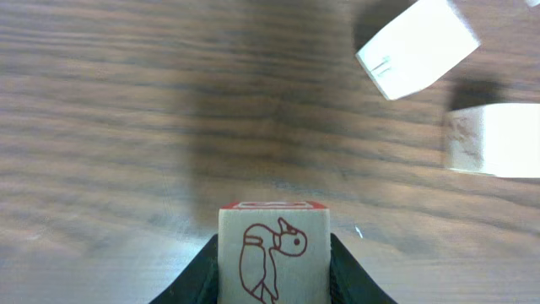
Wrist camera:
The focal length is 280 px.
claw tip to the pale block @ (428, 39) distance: 0.107m
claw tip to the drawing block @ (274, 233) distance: 0.023m
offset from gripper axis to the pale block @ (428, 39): right by 0.067m / up by 0.065m
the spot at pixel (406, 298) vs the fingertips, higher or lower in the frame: lower
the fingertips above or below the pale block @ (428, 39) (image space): below
